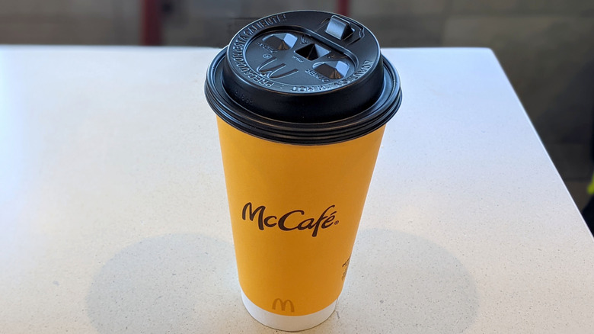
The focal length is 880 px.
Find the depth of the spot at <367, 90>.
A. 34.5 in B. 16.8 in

B. 16.8 in

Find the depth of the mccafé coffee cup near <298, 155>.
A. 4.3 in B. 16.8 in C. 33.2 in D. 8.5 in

B. 16.8 in

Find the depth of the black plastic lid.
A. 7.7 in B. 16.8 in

B. 16.8 in

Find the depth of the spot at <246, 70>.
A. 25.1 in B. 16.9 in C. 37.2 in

B. 16.9 in

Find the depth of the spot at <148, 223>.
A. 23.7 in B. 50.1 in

A. 23.7 in

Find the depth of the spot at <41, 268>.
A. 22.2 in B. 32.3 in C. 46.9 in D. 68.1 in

A. 22.2 in

